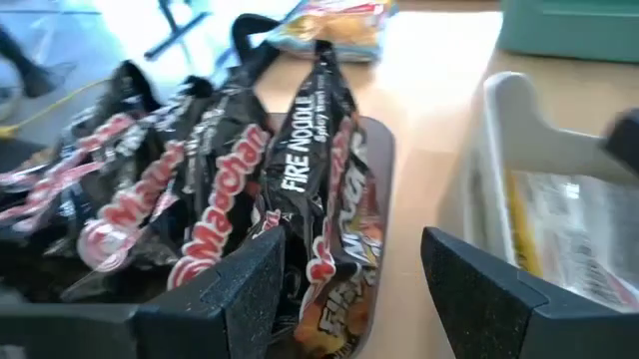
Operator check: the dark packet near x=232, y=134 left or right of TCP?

left

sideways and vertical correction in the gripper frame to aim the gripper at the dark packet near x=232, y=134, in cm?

5.6 centimetres to the left; 2.3 centimetres up

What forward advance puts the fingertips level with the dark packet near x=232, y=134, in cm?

6.6 centimetres

